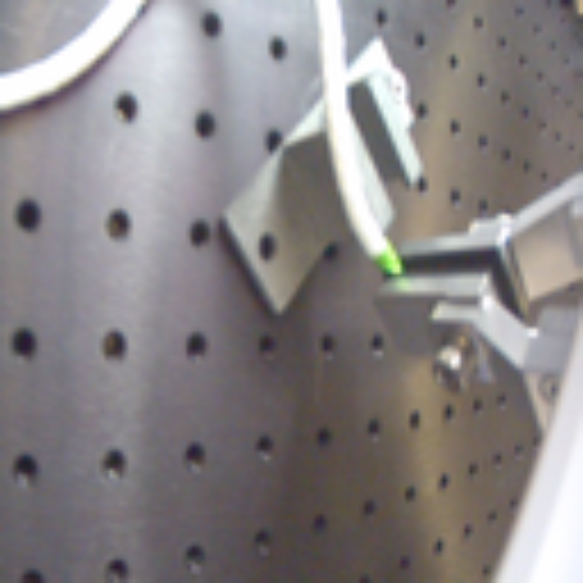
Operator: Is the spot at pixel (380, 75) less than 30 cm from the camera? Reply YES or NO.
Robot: YES
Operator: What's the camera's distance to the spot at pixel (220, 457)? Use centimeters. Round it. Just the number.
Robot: 14
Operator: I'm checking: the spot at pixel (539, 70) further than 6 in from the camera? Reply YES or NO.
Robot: YES
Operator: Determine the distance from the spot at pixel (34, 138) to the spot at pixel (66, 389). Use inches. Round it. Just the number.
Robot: 2
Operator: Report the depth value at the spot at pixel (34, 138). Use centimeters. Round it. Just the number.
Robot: 11
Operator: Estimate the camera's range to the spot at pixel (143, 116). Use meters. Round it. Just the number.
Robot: 0.12
